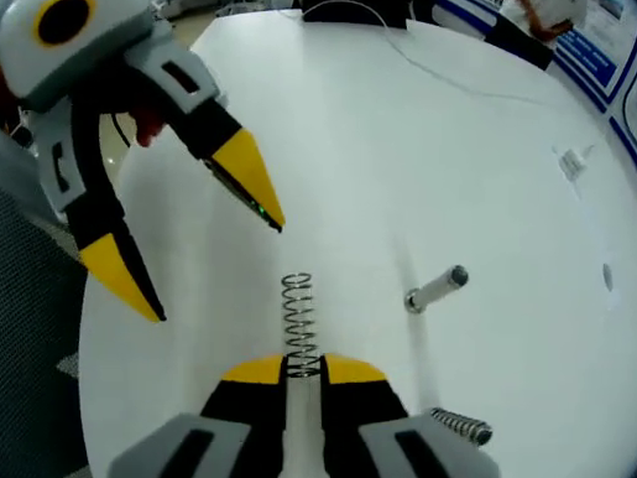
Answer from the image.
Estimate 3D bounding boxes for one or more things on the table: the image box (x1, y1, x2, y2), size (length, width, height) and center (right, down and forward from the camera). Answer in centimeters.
1. silver metal rod: [404, 265, 469, 315]; [1.2, 1.2, 5.9]; [6.7, 3.2, 14.1] cm

